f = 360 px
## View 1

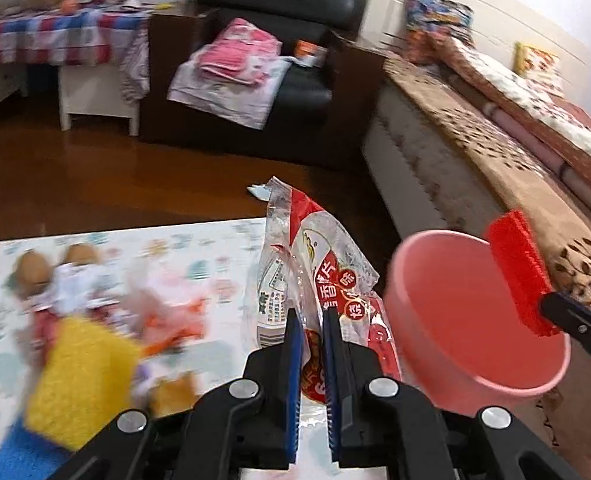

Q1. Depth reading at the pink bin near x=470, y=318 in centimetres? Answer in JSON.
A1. {"result_cm": 43.9}

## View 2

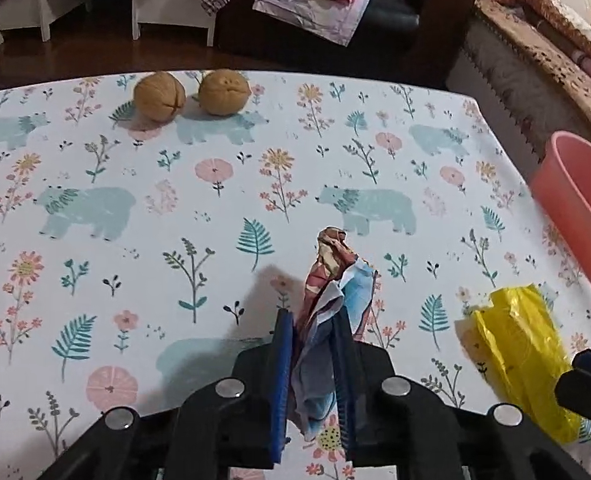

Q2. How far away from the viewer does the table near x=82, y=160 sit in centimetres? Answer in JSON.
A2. {"result_cm": 20.0}

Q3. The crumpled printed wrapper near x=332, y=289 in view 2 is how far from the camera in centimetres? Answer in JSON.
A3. {"result_cm": 12.9}

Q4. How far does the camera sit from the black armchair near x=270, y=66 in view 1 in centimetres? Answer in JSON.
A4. {"result_cm": 125.7}

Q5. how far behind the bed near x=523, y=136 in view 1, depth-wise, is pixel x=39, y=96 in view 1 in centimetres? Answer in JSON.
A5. {"result_cm": 65.4}

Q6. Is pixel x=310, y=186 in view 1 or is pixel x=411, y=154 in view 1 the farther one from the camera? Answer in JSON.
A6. {"result": "pixel x=310, y=186 in view 1"}

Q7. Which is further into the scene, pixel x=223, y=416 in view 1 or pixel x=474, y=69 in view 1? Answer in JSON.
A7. {"result": "pixel x=474, y=69 in view 1"}

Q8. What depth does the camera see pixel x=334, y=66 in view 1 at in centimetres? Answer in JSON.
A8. {"result_cm": 128.1}

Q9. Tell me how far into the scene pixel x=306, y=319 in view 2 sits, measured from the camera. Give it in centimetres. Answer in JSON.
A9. {"result_cm": 12.8}

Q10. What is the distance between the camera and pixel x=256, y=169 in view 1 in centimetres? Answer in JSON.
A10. {"result_cm": 139.7}

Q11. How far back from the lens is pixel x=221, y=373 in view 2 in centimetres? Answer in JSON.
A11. {"result_cm": 14.6}

